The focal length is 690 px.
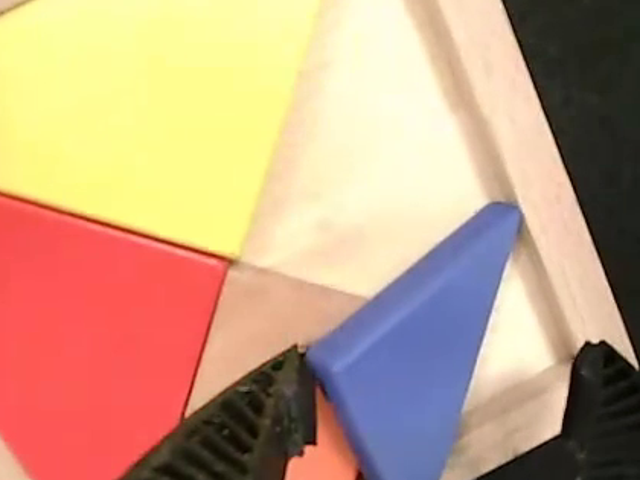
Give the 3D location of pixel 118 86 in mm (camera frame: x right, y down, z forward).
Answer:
(-33, -25, 119)

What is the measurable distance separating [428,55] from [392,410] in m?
0.065

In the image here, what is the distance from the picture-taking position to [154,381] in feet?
0.430

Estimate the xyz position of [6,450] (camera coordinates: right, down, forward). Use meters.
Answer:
(-0.058, 0.039, 0.131)

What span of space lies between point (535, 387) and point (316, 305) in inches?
2.02

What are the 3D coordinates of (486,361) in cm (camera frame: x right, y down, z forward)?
(3.5, 2.5, 14.1)

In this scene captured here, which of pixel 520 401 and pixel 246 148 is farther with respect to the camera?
pixel 520 401

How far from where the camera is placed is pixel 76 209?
0.123 metres

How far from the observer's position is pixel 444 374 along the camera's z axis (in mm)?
130

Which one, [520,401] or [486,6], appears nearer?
[486,6]

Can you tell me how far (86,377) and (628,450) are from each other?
0.306 feet

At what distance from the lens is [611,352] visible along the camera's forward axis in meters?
0.114

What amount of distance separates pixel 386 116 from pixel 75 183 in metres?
0.055

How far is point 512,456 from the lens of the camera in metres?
0.146

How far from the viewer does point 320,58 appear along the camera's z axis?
4.88 inches

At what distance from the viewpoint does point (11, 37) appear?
0.384 ft

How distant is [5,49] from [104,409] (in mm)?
64

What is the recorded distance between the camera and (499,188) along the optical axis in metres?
0.133

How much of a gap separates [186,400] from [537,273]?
0.074 metres

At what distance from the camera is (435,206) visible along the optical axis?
132mm
